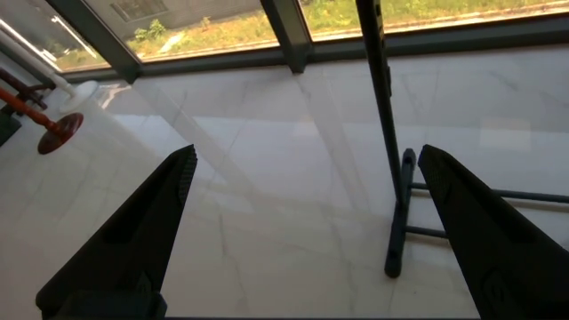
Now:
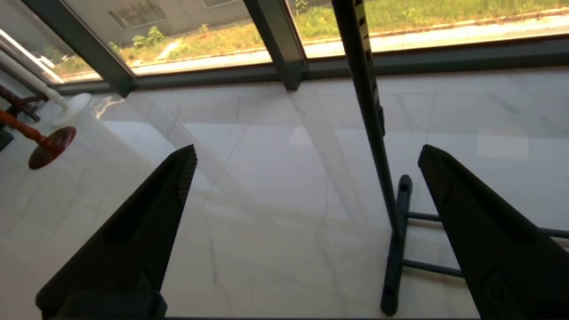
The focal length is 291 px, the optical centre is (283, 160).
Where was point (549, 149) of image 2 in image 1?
[550, 123]
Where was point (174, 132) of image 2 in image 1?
[179, 120]
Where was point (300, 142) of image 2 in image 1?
[305, 122]
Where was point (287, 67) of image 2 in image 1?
[293, 50]
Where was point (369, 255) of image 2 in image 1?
[374, 225]
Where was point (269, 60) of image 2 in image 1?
[276, 44]
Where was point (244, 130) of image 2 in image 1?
[251, 112]
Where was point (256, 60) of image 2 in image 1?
[261, 45]
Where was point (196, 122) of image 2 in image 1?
[202, 105]
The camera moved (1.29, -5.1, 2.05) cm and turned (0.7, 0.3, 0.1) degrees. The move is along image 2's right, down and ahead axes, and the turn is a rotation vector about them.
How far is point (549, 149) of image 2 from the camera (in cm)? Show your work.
Match in image 1: (550, 123)
Lens distortion: small
With the camera's turn undone = (550, 123) rotated by (-0.7, -0.3, -0.1) degrees = (547, 126)
Disparity in y = 126 − 149 = -23 px
Pixels from centre = 126 − 160 = -34 px
Depth = (focal length × move down − pixels from centre × move ahead) ÷ disparity = (291 × (-5.1) − (-34) × 2.05) ÷ (-23) = (-1484.1 − (-69.7)) ÷ (-23) = -1414.4 ÷ (-23) = 61.5 cm
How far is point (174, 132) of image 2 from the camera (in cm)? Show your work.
Match in image 1: (179, 120)
Lens distortion: small
With the camera's turn undone = (179, 120) rotated by (-0.7, -0.3, -0.1) degrees = (177, 124)
Disparity in y = 124 − 132 = -8 px, too small to triangulate
Estimated depth ≈ 111.4 cm
